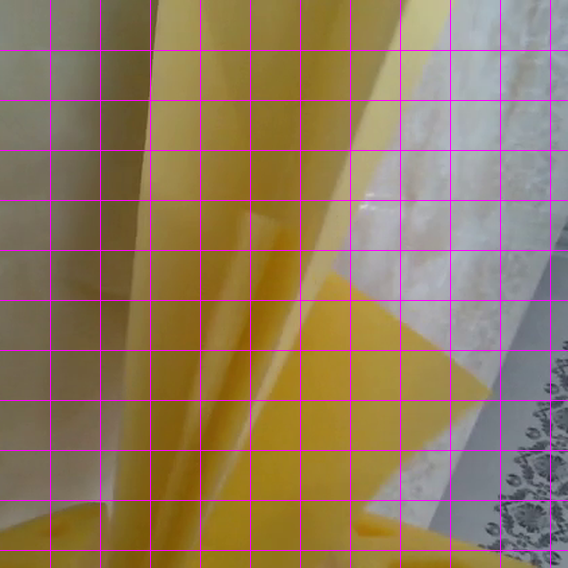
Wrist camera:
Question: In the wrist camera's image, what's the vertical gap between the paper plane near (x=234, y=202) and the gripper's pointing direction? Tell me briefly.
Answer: It's 5.5 centimeters up.

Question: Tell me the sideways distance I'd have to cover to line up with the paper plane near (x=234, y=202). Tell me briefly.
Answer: From here, 0.3 centimeters right.

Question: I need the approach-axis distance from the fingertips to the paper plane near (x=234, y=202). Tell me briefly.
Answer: Approximately 1.1 centimeters.

